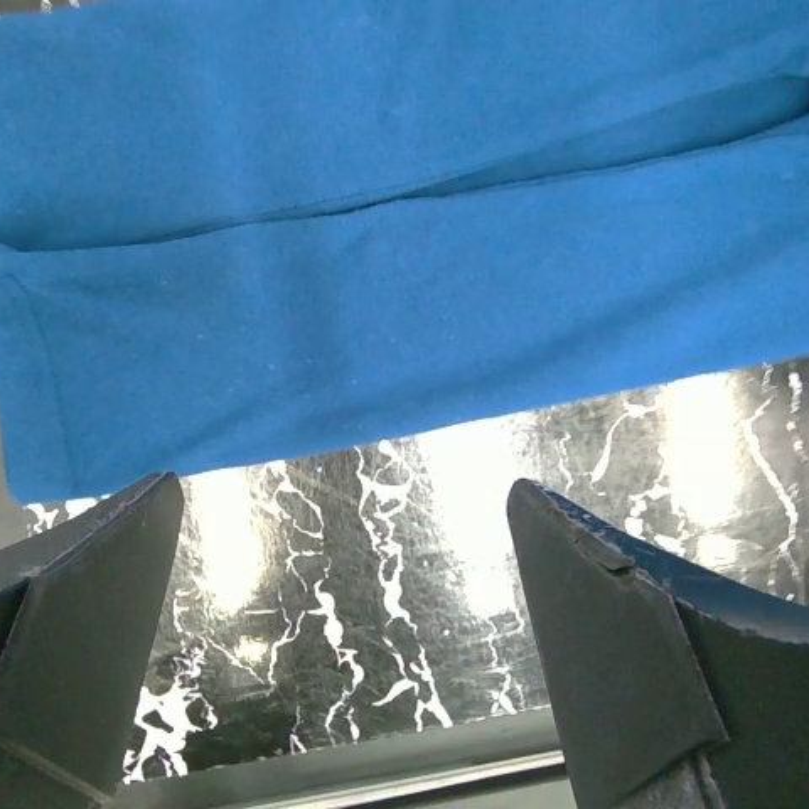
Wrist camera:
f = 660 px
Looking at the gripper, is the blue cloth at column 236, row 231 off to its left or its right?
Left, that's it.
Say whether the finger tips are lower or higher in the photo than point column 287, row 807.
In the photo, the finger tips appear higher than point column 287, row 807.
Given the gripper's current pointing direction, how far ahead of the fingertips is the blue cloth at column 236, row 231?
0.165 metres.
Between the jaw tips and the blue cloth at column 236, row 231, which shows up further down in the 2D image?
In the 2D image, the jaw tips appear further down.
